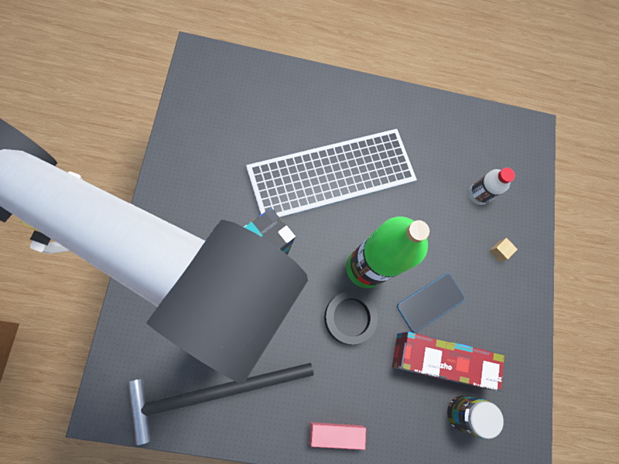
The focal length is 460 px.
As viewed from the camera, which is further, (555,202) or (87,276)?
(555,202)

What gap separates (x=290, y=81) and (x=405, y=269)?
556 millimetres

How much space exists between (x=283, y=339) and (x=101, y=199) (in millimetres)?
611

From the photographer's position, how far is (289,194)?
97.6 centimetres

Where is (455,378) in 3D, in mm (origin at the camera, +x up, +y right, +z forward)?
(-280, 278, 873)

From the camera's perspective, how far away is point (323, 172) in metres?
0.999

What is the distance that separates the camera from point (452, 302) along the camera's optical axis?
973mm

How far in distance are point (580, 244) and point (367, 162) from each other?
1327 mm

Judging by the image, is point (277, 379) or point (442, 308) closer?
point (277, 379)

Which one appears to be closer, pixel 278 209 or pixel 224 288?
pixel 224 288

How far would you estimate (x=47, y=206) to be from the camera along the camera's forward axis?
1.227ft

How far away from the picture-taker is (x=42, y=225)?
1.255 feet

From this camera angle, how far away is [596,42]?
2.167m

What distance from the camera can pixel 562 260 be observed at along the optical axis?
185.3 cm

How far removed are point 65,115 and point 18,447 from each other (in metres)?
1.153

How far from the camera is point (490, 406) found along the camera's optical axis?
83.3 centimetres

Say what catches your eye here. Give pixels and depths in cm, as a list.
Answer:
- jar (475, 417): 82.5 cm
- hammer (201, 396): 84.4 cm
- bottle (490, 185): 96.7 cm

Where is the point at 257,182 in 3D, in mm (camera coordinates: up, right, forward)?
(106, -111, 974)
